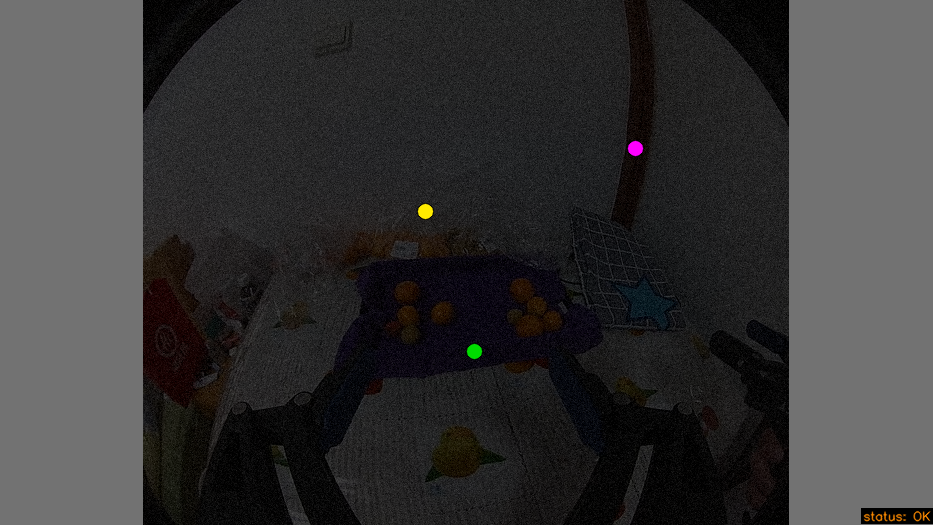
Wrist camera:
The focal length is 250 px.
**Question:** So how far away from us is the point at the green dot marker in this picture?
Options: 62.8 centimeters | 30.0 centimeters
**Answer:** 30.0 centimeters

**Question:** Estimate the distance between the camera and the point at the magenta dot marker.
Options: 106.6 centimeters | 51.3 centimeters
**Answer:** 51.3 centimeters

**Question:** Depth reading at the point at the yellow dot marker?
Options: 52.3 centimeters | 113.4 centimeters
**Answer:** 52.3 centimeters

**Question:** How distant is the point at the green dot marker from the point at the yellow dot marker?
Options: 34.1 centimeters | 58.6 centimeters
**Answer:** 34.1 centimeters

